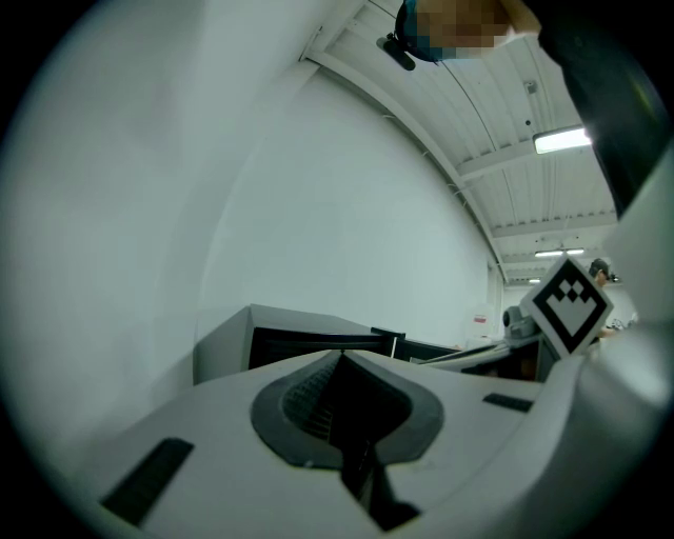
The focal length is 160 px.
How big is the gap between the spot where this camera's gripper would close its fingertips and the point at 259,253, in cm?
55.2

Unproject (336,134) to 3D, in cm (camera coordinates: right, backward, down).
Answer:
(-0.9, -80.8, -83.7)

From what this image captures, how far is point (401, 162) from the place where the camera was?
1.15 meters

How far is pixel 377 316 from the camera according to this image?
878 millimetres

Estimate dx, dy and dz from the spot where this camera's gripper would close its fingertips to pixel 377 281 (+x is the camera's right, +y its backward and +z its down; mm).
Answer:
(219, -783, 17)

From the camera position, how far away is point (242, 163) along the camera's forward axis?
1.672ft

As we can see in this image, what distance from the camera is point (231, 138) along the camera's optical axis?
46.8cm

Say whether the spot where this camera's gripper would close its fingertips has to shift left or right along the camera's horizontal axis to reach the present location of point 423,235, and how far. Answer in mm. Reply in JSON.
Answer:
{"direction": "right", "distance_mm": 713}

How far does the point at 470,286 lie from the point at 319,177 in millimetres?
2324

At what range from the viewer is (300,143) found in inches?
26.66

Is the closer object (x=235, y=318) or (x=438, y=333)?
(x=235, y=318)

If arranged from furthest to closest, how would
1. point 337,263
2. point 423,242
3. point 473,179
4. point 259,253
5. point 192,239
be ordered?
point 473,179 > point 423,242 > point 337,263 > point 259,253 > point 192,239

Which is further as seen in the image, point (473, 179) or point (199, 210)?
point (473, 179)

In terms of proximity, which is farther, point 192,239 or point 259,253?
point 259,253

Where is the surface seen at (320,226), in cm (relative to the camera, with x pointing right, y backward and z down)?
(-7.9, -71.4, -19.6)

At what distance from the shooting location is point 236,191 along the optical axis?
1.671ft

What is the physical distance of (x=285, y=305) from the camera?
1.975ft

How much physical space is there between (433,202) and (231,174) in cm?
167.0

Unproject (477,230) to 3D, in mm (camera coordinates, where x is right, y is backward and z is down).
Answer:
(2483, -2252, -703)

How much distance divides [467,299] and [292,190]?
7.633 ft

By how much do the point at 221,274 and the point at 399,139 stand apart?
5.642ft

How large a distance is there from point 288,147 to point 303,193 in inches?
10.14

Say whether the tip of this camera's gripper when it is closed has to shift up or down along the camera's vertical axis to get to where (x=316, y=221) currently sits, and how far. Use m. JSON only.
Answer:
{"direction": "up", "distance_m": 0.272}

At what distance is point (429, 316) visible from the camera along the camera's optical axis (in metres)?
1.20

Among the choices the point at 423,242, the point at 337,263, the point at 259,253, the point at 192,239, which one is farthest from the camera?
the point at 423,242

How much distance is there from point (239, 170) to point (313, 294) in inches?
23.40

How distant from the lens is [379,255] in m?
0.91
